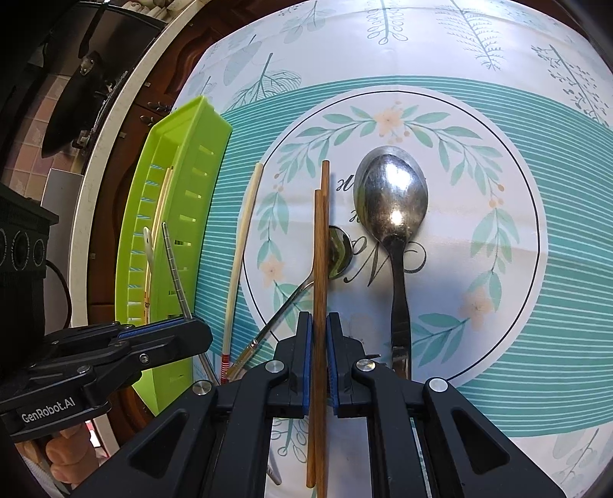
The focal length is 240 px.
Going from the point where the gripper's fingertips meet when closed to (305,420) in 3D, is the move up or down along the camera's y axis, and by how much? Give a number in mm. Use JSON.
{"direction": "down", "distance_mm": 71}

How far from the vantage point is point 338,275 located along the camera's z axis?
0.435 feet

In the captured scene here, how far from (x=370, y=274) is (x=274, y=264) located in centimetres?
6.4

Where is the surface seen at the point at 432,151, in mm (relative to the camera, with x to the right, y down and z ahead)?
(67, -65, 114)

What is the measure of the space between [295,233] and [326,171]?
0.142 ft

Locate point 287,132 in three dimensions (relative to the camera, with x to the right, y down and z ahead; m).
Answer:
(-0.022, -0.100, 0.159)

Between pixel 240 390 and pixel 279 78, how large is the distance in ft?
0.789

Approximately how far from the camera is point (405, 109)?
0.121 metres

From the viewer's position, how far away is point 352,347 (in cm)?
9.4

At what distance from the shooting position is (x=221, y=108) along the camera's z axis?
0.203m

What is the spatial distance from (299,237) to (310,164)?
5.0cm

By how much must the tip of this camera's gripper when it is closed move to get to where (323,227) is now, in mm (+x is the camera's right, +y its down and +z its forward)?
(3, -57, 2)

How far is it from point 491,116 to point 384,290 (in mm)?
133

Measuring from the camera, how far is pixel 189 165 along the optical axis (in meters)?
0.155

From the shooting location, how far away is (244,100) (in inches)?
7.38

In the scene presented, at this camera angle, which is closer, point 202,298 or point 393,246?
point 393,246

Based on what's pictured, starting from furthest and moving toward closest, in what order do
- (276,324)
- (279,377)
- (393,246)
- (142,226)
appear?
(142,226), (276,324), (393,246), (279,377)

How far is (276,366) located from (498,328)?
11.0cm

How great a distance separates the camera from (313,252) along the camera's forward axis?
0.428 ft

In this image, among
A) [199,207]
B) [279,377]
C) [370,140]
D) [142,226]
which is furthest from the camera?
[142,226]

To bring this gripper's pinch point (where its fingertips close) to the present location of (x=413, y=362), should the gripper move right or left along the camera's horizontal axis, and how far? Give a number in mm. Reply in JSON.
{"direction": "right", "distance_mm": 51}

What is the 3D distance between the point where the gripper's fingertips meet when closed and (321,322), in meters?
0.011

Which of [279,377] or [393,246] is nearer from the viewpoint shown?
[279,377]

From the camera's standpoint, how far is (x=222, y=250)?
0.178m

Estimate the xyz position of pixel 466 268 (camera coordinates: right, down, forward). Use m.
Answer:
(0.077, 0.002, 0.104)

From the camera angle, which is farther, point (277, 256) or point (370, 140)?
point (277, 256)

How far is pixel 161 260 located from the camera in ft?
0.491
